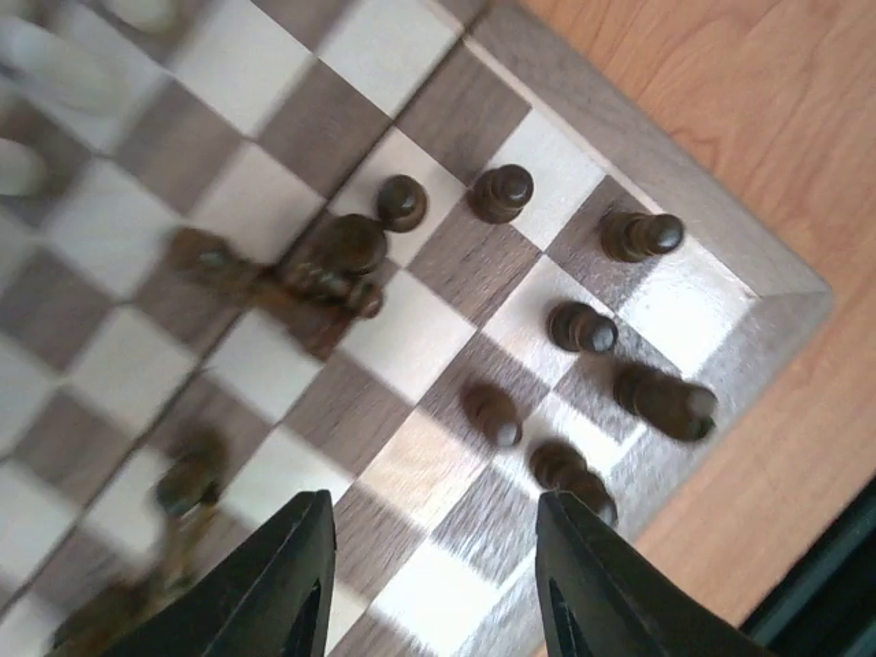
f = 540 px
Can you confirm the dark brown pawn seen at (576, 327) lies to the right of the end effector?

yes

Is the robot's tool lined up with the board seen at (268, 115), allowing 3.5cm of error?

no

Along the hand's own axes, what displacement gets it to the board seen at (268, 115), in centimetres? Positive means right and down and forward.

(-4.9, -6.3, 9.4)

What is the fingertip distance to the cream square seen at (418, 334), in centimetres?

7.6

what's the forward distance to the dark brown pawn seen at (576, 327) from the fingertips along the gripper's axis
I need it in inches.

2.3

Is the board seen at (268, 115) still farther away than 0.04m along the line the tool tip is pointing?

yes

